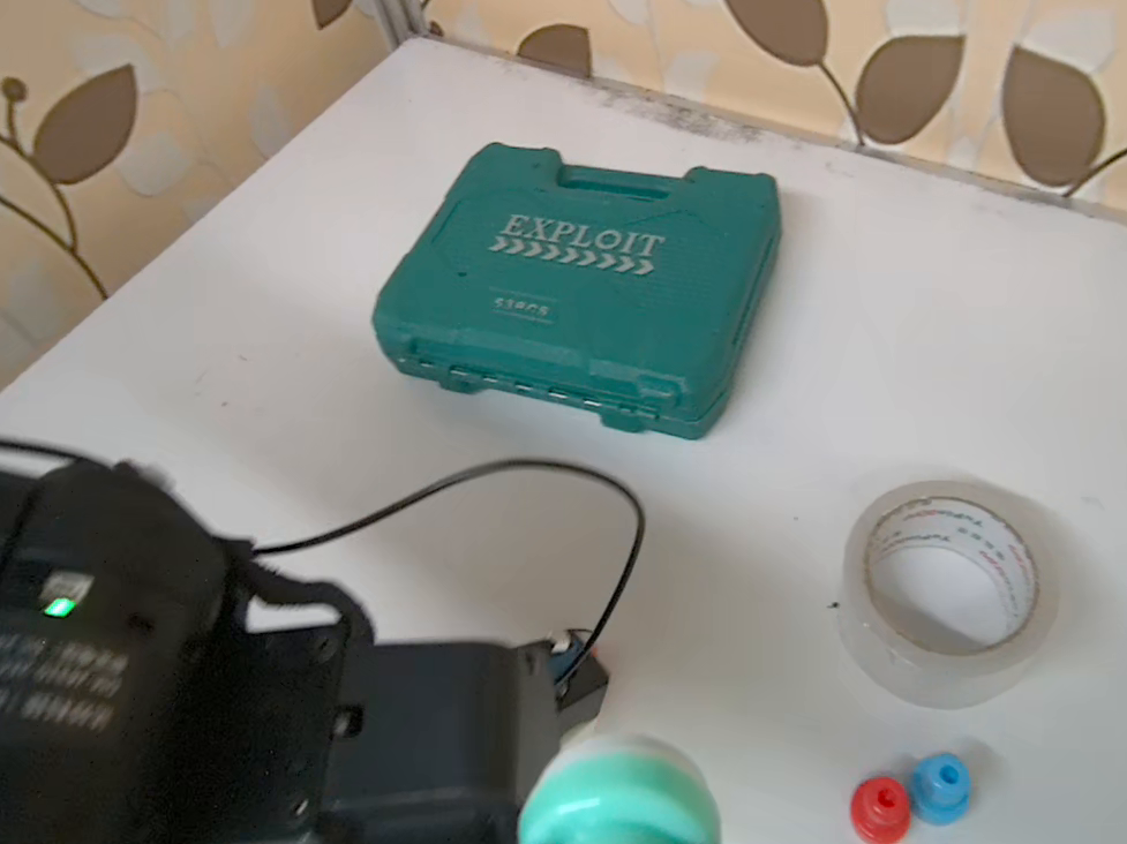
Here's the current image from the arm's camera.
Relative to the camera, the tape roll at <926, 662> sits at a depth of 35.7 centimetres.
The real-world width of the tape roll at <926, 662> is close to 10.0 centimetres.
